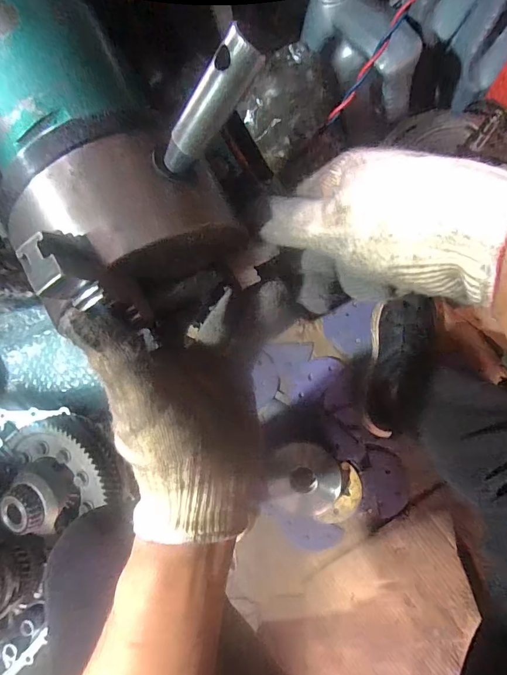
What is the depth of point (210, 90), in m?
0.176
